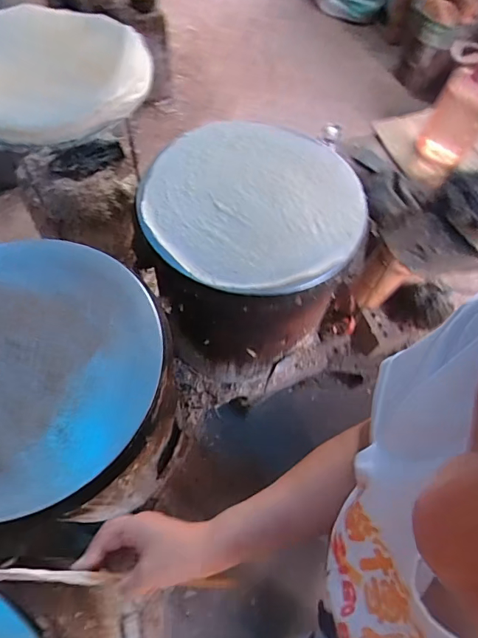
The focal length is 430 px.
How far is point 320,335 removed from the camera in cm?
118.1

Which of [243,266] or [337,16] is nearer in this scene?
[243,266]

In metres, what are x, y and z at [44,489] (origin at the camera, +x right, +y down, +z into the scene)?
(-0.216, 0.189, 0.482)

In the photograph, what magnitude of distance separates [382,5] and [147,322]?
2.50 metres

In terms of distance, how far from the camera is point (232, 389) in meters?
1.01

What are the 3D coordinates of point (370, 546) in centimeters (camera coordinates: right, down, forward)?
(9.9, 17.1, 32.7)

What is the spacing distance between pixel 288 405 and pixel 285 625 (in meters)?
0.65

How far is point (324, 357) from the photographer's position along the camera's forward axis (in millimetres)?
1172

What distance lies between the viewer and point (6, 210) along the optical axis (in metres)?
1.79

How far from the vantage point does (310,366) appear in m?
1.18

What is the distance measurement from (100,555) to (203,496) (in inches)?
37.64

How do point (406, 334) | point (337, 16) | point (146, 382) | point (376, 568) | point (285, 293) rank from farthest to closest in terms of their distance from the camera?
point (337, 16), point (406, 334), point (285, 293), point (146, 382), point (376, 568)

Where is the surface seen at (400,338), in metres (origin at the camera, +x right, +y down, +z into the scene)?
(0.444, 0.054, 1.197)

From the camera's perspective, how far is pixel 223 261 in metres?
0.67

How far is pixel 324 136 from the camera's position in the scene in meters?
1.56

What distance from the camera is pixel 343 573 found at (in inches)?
13.70

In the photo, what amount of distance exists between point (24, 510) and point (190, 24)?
8.743 ft

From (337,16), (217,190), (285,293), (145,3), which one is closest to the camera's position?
(285,293)

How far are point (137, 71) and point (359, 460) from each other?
0.78m

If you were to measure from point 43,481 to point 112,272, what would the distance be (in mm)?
279

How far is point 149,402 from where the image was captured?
1.780ft

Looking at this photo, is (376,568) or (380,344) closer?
(376,568)
